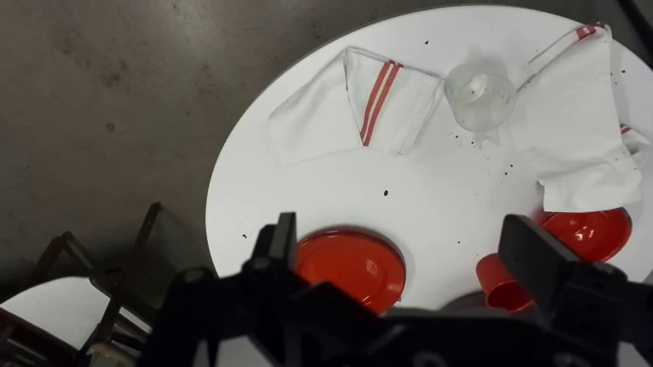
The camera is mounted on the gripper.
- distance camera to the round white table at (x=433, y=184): 668 mm.
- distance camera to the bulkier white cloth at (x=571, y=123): 568 mm.
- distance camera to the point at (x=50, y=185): 1629 mm.
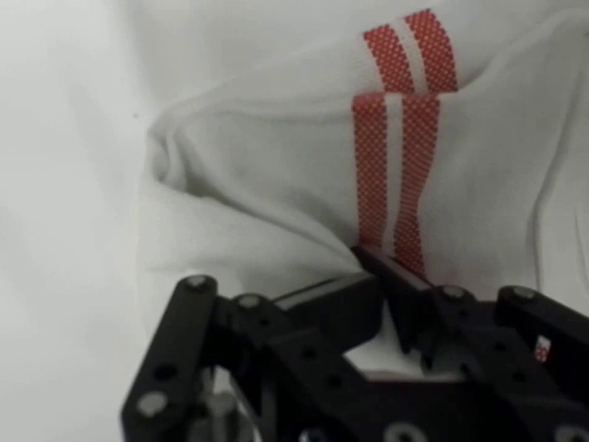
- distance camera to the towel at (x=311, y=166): 156 mm.
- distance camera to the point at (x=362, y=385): 86 mm.
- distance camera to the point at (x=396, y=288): 141 mm.
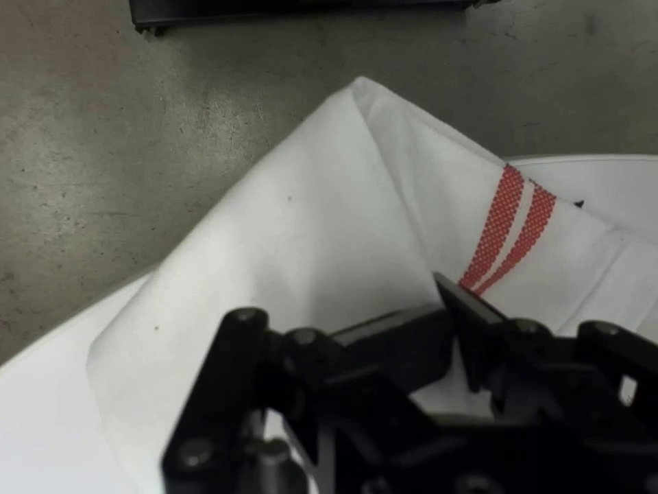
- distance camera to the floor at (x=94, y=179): 955 mm.
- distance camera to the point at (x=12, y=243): 962 mm.
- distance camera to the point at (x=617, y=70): 990 mm.
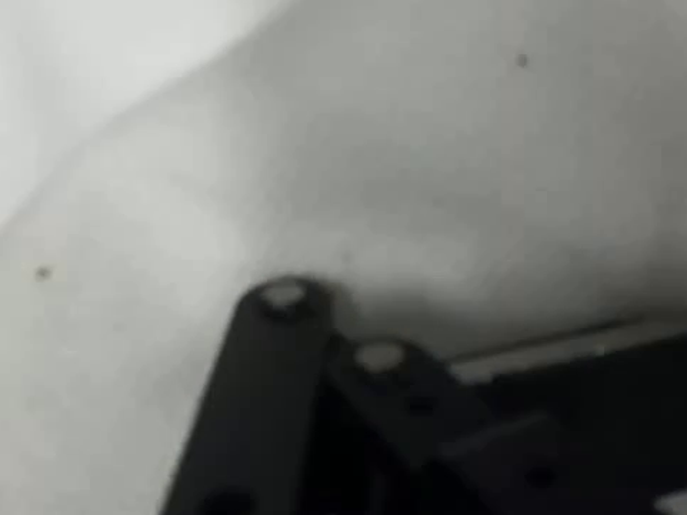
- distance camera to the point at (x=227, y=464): 108 mm.
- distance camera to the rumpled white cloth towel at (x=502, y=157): 143 mm.
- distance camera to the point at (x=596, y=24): 136 mm.
